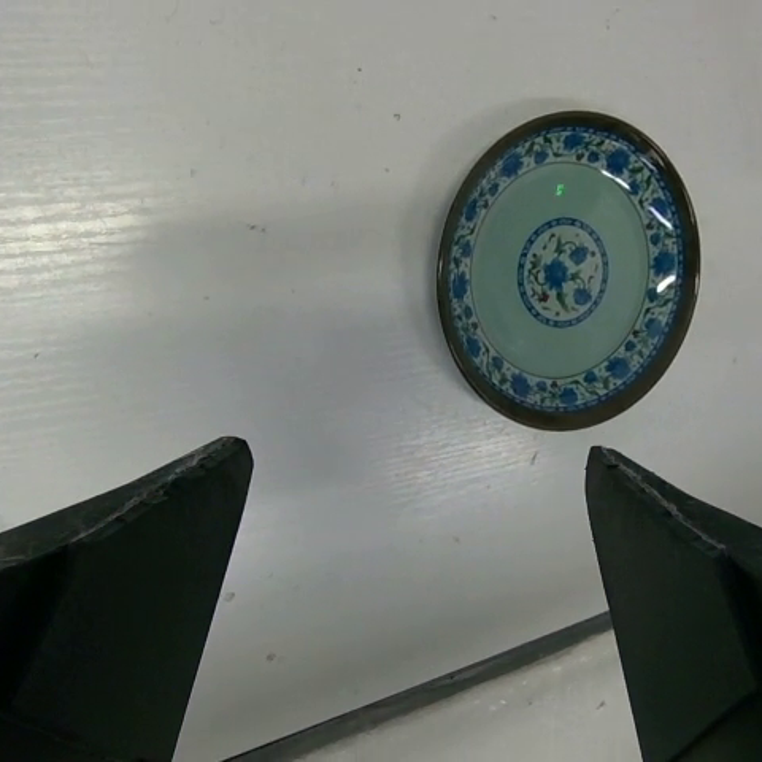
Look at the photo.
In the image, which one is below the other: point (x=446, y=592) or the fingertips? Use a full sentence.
In the image, point (x=446, y=592) is below the fingertips.

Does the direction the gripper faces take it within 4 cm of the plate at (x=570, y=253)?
No.

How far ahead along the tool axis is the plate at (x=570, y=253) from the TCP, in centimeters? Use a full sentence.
Only counting the approach direction, the plate at (x=570, y=253) is forward of the fingertip plane by 16.5 cm.

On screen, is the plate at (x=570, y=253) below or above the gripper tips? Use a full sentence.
In the 2D image, the plate at (x=570, y=253) is above the gripper tips.

